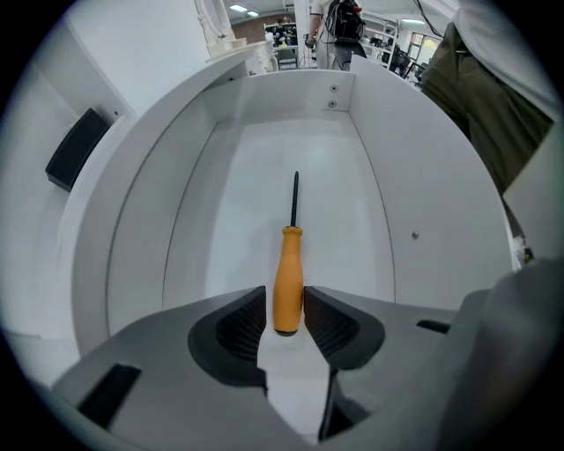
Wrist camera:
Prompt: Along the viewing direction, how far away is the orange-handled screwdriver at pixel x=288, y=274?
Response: Around 9 centimetres.

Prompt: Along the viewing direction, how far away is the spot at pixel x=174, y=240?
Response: Around 15 centimetres.

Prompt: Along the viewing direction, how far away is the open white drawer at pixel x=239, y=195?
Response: Around 16 centimetres.

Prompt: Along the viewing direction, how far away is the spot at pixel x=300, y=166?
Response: Around 17 centimetres.

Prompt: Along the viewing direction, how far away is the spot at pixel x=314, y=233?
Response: Around 14 centimetres.

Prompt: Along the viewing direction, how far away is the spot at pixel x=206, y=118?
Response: Around 20 centimetres.

